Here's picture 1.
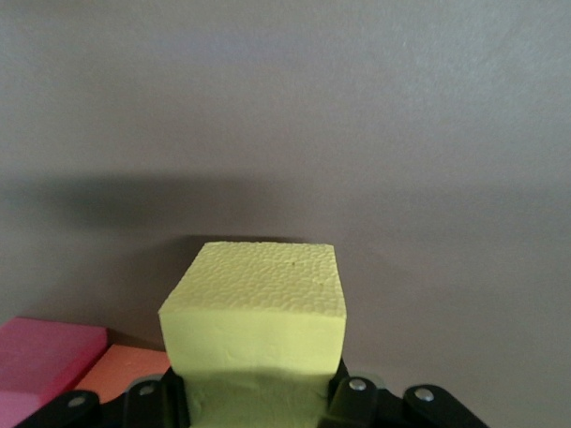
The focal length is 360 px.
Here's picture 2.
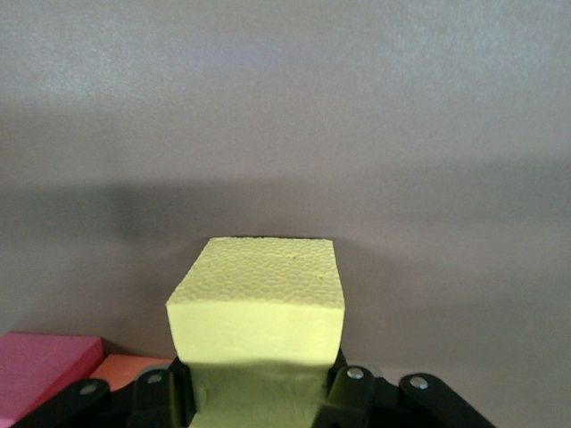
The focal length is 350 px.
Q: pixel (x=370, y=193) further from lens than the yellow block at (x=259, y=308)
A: Yes
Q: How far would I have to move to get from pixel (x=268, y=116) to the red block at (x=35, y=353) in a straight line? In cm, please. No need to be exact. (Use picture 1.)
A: About 18 cm
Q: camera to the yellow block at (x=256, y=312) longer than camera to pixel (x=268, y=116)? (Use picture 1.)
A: No
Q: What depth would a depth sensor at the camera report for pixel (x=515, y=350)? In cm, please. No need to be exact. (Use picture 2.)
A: About 18 cm
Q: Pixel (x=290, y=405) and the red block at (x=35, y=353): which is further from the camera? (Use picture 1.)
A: The red block at (x=35, y=353)
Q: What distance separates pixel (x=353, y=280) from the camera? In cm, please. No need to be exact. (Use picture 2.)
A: About 18 cm
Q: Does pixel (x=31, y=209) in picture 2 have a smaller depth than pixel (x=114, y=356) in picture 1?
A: Yes
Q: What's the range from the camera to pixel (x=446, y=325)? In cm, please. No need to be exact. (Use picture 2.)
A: About 18 cm
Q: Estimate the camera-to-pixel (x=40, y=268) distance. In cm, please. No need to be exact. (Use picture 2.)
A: About 19 cm
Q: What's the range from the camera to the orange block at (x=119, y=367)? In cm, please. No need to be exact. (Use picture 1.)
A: About 21 cm
